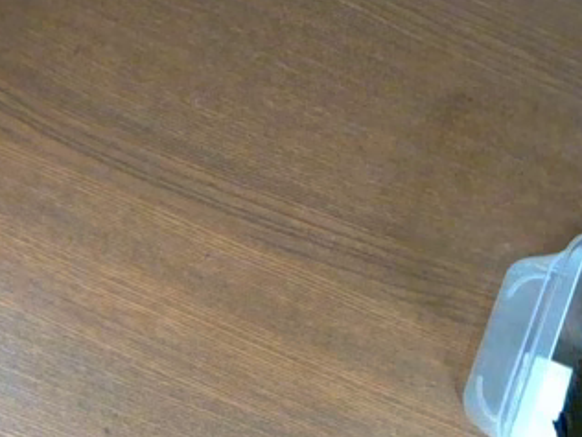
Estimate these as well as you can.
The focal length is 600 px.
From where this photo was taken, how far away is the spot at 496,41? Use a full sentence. The camera sees the spot at 496,41 at a depth of 41.6 centimeters.
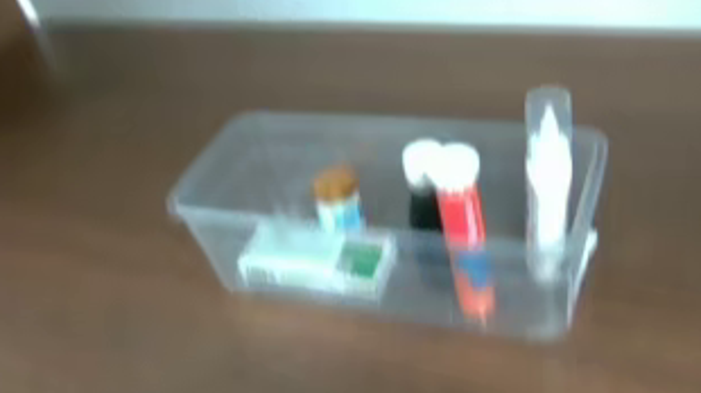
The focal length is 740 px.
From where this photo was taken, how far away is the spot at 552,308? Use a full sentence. The camera sees the spot at 552,308 at a depth of 49.8 centimeters.
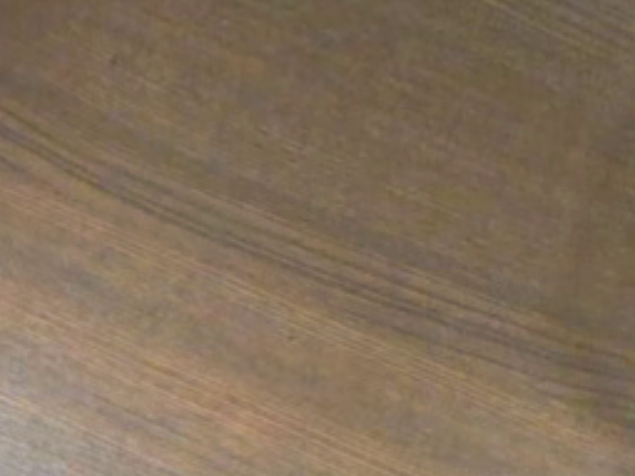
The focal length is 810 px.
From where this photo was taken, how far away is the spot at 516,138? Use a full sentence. The camera sees the spot at 516,138 at a depth of 40.2 centimeters.
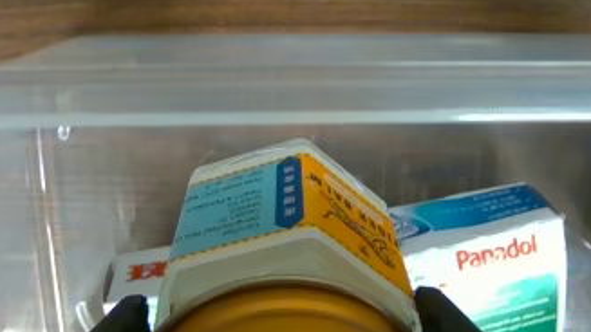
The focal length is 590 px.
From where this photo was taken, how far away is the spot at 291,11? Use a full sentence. The camera sees the spot at 291,11 at a depth of 16.2 centimeters.
